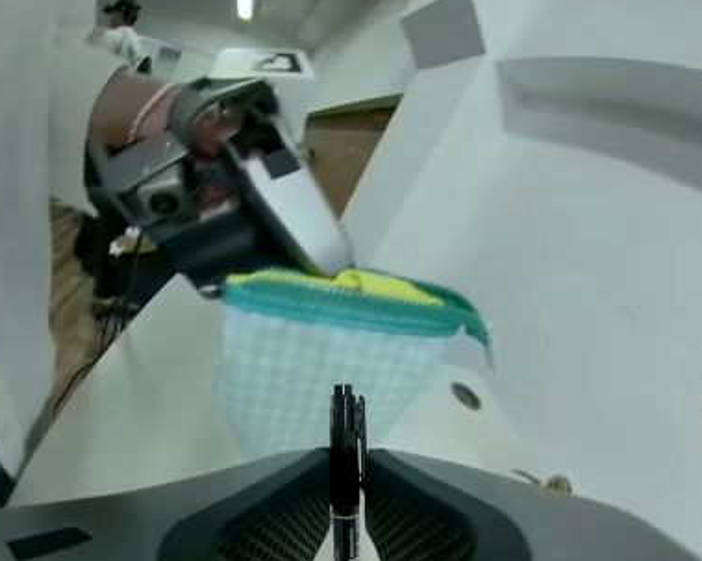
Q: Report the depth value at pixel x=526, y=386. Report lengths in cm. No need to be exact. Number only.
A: 51
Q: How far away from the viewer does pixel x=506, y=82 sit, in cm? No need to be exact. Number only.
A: 66
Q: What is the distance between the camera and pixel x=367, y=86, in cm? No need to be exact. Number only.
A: 144
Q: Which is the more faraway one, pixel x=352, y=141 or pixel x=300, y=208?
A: pixel x=352, y=141
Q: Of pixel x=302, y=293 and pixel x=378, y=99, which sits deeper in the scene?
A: pixel x=378, y=99
